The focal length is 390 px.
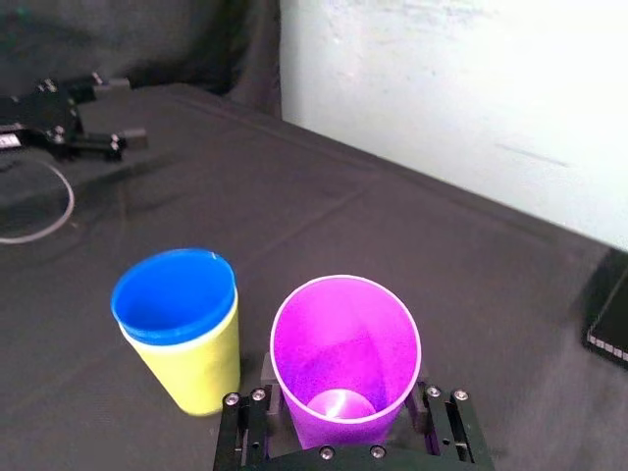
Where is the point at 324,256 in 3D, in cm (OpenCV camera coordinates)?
(0.6, 1.4, 37.0)

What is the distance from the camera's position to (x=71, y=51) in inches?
26.59

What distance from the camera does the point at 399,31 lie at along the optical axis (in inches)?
28.09

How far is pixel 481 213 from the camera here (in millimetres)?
421

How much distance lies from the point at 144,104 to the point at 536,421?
751 mm

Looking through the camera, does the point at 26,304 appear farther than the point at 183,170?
No

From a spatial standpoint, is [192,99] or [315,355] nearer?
[315,355]

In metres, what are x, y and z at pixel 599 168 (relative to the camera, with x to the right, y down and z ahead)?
(0.428, -0.112, 0.582)

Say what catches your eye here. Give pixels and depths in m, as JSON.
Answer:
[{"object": "purple cup", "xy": [346, 353], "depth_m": 0.196}]

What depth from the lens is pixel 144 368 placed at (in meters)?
0.27

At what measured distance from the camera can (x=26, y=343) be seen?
29.2 cm

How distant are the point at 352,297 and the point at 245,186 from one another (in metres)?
0.33

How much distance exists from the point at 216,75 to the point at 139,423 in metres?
0.79

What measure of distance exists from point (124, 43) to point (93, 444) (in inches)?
28.54

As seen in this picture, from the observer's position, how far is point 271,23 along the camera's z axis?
0.83 metres

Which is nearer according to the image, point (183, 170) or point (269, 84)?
point (183, 170)

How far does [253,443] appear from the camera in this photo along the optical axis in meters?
0.14

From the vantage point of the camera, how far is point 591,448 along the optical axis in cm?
22.8
